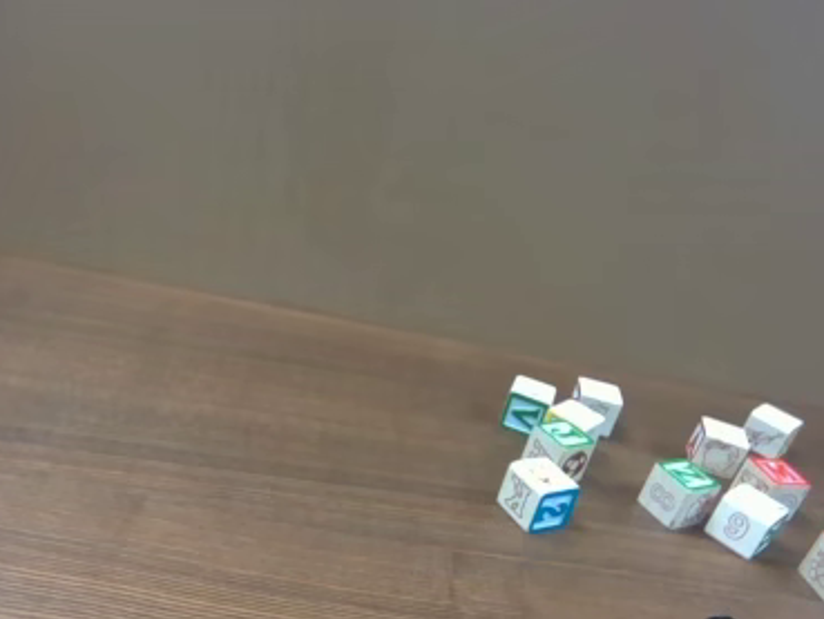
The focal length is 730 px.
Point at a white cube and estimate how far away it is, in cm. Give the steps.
Pixel: (751, 515)
Edge pixels: (729, 545), (763, 495)
Apparent size = √((763 − 729)² + (545 − 495)²) = 60 px
Actual size ≈ 3.6 cm
Distance = focal length × actual size / apparent size = 730 × 3.6 / 60 = 43.8 cm
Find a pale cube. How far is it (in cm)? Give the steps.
Pixel: (537, 499)
Edge pixels: (509, 466), (566, 523)
Apparent size = √((566 − 509)² + (523 − 466)²) = 81 px
Actual size ≈ 4.7 cm
Distance = focal length × actual size / apparent size = 730 × 4.7 / 81 = 42.4 cm
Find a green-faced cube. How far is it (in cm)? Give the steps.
Pixel: (682, 488)
Edge pixels: (647, 479), (711, 511)
Apparent size = √((711 − 647)² + (511 − 479)²) = 72 px
Actual size ≈ 4.1 cm
Distance = focal length × actual size / apparent size = 730 × 4.1 / 72 = 41.6 cm
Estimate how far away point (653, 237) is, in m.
0.585
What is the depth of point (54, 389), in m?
0.447
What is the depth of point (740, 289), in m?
0.604
